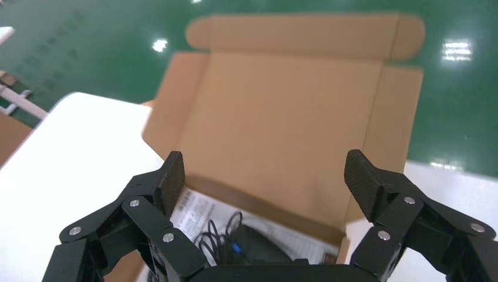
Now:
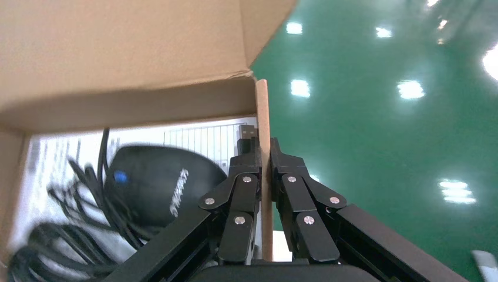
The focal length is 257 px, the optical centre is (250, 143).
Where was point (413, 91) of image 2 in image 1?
out of view
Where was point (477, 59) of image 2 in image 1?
out of view
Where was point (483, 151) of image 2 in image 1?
out of view
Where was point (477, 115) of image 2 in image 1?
out of view
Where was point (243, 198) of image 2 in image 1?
on the gripper
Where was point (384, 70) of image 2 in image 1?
out of view
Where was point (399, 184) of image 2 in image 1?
out of view
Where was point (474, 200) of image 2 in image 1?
out of view
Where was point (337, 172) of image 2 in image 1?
out of view
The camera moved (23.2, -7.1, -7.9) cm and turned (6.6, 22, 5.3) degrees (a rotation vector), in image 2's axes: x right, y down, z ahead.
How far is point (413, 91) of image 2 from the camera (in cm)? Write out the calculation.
Match in image 1: out of view, so can't triangulate
Depth by eye ≈ 135.1 cm
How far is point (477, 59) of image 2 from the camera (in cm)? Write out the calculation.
Match in image 1: out of view, so can't triangulate
Depth by eye ≈ 145.8 cm
